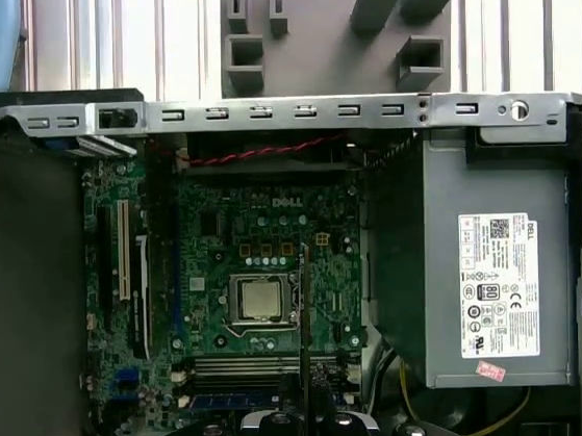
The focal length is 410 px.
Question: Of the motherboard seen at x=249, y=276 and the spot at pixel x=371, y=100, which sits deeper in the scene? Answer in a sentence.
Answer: The farther one is the motherboard seen at x=249, y=276.

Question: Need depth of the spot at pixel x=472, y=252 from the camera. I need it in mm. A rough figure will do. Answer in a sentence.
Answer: Its depth is about 223 mm.

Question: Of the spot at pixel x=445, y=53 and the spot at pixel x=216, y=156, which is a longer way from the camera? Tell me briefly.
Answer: The spot at pixel x=445, y=53, I'd say.

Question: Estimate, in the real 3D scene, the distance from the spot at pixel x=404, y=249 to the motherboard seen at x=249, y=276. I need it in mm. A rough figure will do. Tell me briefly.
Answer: About 147 mm.

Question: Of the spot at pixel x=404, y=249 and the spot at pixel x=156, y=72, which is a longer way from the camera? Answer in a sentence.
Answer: The spot at pixel x=156, y=72 is further.

